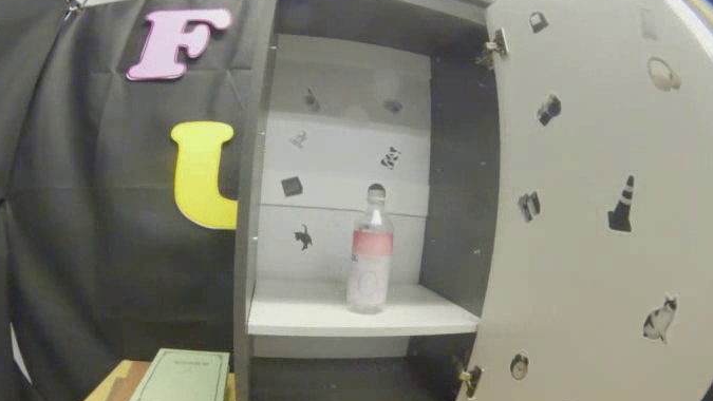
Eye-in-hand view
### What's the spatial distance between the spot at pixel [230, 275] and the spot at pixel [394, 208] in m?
The vector from the spot at pixel [230, 275] to the spot at pixel [394, 208] has a length of 0.453 meters.

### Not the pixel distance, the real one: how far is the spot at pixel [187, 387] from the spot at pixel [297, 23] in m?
Measured in 3D, the distance from the spot at pixel [187, 387] to the spot at pixel [297, 23] is 0.891 meters.

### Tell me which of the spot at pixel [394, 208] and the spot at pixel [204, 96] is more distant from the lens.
Seen from the camera, of the spot at pixel [394, 208] and the spot at pixel [204, 96] the further one is the spot at pixel [204, 96].

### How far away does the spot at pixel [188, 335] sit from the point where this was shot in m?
The spot at pixel [188, 335] has a depth from the camera of 0.754 meters.

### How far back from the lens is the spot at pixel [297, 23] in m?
In this image, the depth of the spot at pixel [297, 23] is roughly 0.648 meters.

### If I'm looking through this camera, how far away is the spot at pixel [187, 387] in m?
Relative to the camera, the spot at pixel [187, 387] sits at a depth of 0.488 meters.

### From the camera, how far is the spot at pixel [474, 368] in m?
Seen from the camera, the spot at pixel [474, 368] lies at a depth of 0.460 meters.

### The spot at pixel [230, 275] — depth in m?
Relative to the camera, the spot at pixel [230, 275] sits at a depth of 0.797 meters.

